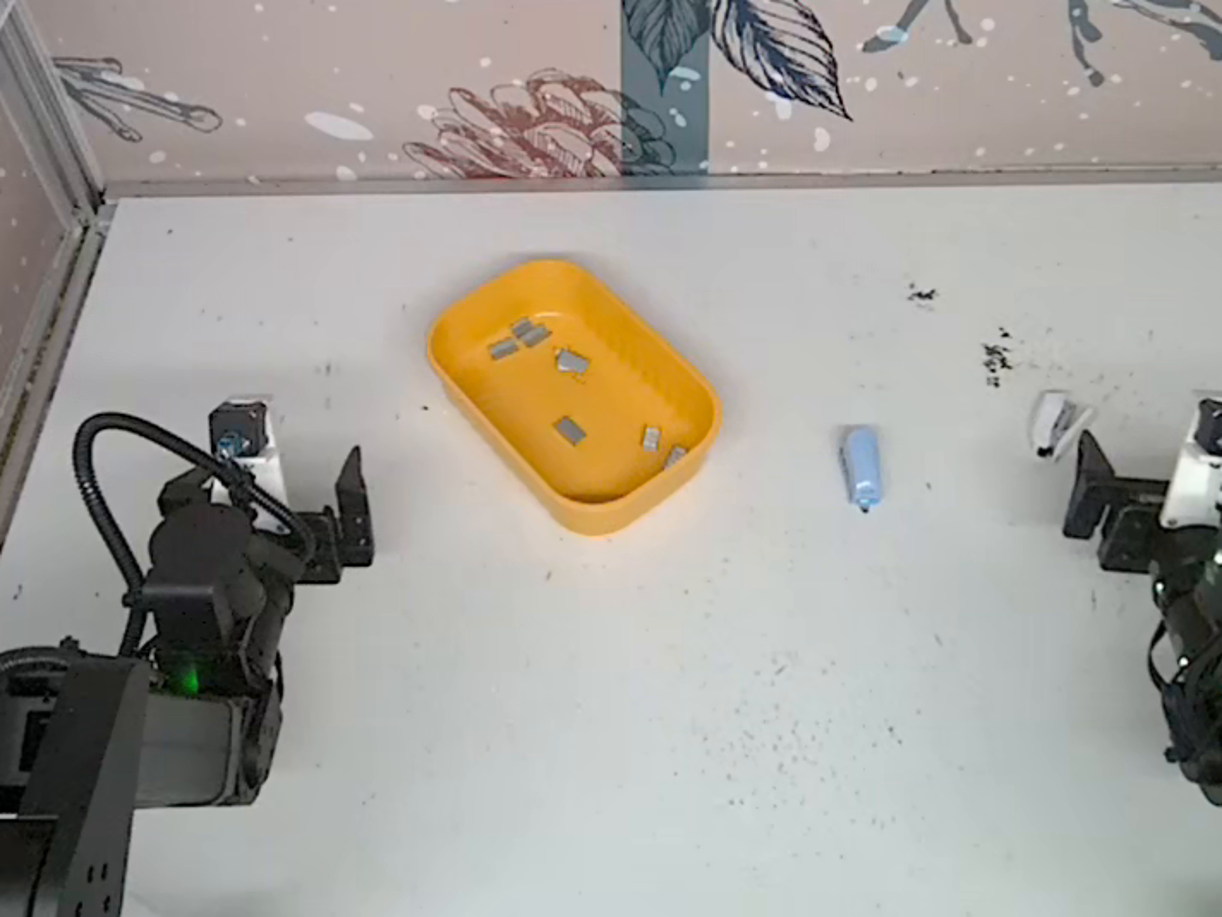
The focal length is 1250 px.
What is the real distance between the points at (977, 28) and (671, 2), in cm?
28.6
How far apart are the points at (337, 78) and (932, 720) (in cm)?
76.7
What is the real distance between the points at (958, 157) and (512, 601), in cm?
64.2
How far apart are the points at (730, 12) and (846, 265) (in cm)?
25.6
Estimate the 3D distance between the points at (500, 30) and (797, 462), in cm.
47.8
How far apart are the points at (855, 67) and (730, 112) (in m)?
0.127
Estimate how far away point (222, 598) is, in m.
0.710
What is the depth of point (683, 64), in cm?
118.5
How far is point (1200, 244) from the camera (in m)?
1.194
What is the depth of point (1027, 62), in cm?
118.9
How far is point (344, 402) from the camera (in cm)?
107.9
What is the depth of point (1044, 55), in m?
1.176
